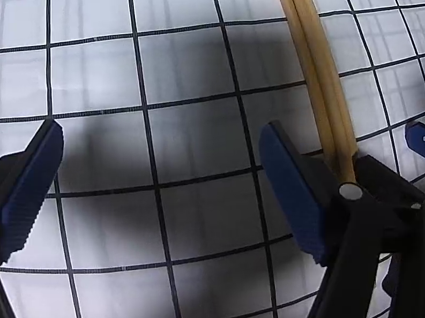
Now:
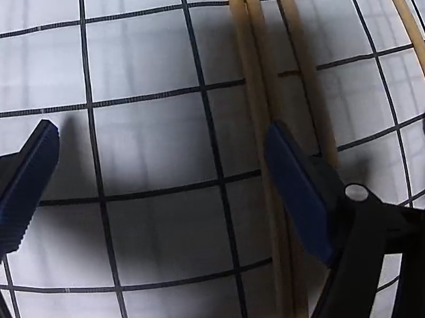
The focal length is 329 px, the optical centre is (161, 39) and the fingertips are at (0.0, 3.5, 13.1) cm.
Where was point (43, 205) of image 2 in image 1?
[102, 195]
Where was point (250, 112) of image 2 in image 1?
[276, 113]
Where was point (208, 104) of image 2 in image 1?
[242, 106]
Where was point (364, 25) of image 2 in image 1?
[364, 43]
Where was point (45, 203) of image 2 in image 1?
[104, 192]
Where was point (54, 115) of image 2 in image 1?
[112, 116]
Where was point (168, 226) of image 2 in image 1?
[212, 207]
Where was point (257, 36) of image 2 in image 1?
[281, 51]
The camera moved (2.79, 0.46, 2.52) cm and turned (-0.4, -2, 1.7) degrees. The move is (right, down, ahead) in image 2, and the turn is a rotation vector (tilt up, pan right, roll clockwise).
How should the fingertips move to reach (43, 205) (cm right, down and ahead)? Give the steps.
Same point in image 1: (102, 195)
Lens distortion: too large to triangulate
Depth by eye: about 11.4 cm
Right of the camera: about -4.8 cm
Down from the camera: about 6.7 cm
From the fingertips = (right, down, depth) - fingertips = (-4.8, 6.7, 11.4) - (0.0, 3.5, 13.1) = (-4.8, 3.2, -1.7) cm
Between the fingers? no
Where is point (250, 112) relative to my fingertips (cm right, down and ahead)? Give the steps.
Same point in image 1: (276, 113)
Lens distortion: too large to triangulate
Depth by eye: about 12.9 cm
Right of the camera: about 3.6 cm
Down from the camera: about 3.0 cm
From the fingertips = (right, down, depth) - fingertips = (3.6, 3.0, 12.9) - (0.0, 3.5, 13.1) = (3.6, -0.5, -0.2) cm
Between the fingers? maybe
